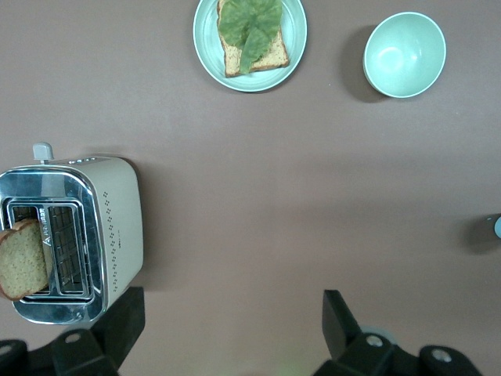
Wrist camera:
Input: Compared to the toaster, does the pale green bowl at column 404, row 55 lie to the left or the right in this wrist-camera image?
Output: Right
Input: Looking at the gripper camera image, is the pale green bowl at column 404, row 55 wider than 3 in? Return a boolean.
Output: True
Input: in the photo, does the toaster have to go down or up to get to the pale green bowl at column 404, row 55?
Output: Up
